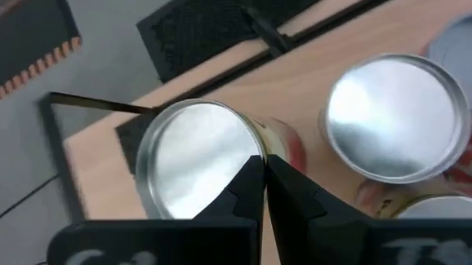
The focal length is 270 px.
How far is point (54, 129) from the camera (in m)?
0.146
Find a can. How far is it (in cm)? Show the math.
Location: (395, 118)
Endpoints: (349, 70), (447, 168)
Span in the image = sqrt((447 - 349)**2 + (168 - 70)**2) = 139 px
True span ~ 6.9 cm
Depth = focal length * true span / span in the image = 270 * 6.9 / 139 = 13.4 cm
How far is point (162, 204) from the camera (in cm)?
13.3
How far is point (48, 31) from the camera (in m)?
1.462
